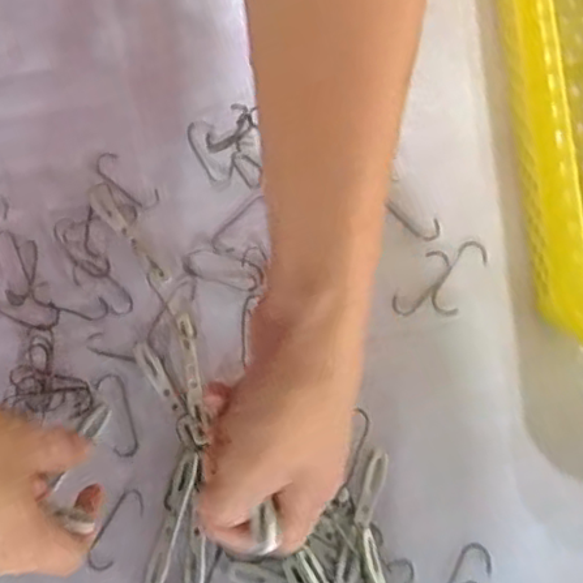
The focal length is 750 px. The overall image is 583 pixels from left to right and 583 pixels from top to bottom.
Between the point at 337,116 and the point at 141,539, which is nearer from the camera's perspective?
the point at 337,116

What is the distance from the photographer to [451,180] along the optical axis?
0.446 meters

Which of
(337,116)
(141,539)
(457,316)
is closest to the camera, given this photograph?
(337,116)

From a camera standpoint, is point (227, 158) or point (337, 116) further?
point (227, 158)

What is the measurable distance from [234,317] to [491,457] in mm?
151

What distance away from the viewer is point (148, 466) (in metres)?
0.399

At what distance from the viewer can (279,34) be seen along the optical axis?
0.269 meters

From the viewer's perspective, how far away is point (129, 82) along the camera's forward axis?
0.431 m

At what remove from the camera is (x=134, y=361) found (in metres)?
0.405

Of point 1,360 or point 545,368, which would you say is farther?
point 545,368

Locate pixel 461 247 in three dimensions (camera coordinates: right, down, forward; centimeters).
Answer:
(9.2, -2.7, 44.1)

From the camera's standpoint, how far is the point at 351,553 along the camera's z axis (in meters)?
0.399

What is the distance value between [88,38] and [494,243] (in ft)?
0.876

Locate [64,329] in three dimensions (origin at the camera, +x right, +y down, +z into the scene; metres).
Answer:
(-0.126, 0.020, 0.404)

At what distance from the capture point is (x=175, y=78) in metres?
0.435

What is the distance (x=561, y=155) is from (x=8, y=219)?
28.8 centimetres

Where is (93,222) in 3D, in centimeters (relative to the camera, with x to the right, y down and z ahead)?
(-11.4, -4.0, 41.5)

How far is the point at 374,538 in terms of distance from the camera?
15.95 inches

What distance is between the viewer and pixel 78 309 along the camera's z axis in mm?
407

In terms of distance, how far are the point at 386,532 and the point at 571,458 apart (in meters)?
0.106

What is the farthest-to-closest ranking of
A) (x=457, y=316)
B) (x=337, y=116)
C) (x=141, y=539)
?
(x=457, y=316) > (x=141, y=539) > (x=337, y=116)

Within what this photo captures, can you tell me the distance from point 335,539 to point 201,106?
0.807 ft

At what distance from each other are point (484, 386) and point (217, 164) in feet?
0.620
